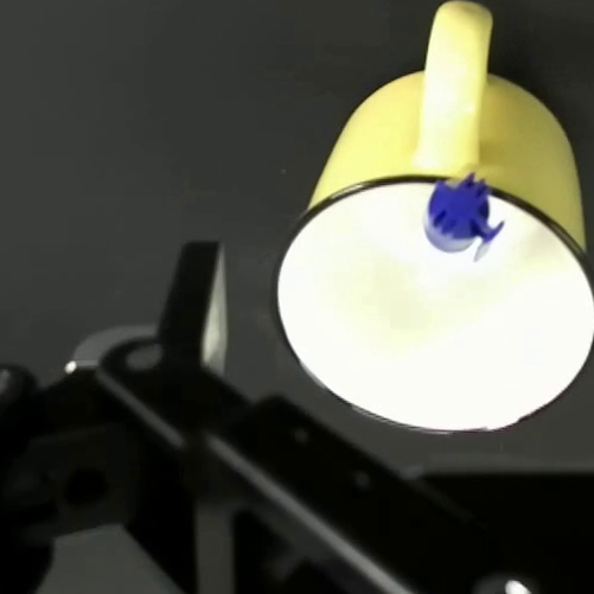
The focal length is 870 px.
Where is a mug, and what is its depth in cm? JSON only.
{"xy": [440, 334], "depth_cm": 26.6}
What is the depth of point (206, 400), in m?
0.104
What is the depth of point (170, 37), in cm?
33.2
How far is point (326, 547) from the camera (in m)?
0.078
